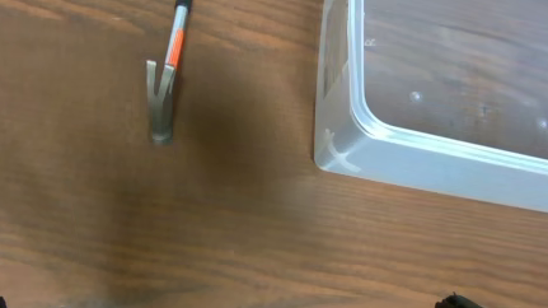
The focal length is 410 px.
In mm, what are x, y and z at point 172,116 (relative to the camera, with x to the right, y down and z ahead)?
(-73, -27, 292)

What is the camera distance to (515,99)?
14.89 inches

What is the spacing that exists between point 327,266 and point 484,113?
196 mm

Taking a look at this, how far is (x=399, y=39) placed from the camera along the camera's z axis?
37.1 cm

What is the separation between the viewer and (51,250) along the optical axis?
0.242 m

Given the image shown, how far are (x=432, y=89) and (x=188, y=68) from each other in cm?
20.3

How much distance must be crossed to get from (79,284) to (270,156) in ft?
0.500

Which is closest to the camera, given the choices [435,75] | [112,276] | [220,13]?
[112,276]

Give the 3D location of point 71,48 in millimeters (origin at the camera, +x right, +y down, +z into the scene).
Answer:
(-148, -77, 292)

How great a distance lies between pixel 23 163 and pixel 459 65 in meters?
0.356

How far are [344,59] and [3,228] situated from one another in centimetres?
23.3

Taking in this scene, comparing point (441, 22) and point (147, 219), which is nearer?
point (147, 219)

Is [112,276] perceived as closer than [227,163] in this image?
Yes

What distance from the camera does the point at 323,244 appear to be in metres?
0.289

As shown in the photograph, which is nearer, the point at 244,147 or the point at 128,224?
the point at 128,224

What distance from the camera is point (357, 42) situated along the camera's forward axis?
9.39 inches

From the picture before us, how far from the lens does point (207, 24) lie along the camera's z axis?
0.329m

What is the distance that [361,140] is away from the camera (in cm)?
23.3

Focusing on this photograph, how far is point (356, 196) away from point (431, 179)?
53 mm

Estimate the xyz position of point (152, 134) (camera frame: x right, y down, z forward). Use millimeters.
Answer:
(-85, -14, 282)

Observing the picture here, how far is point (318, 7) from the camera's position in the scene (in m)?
0.363

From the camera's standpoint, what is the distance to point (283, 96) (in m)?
0.323

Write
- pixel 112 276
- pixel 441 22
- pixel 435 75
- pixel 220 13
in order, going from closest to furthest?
pixel 112 276
pixel 220 13
pixel 435 75
pixel 441 22
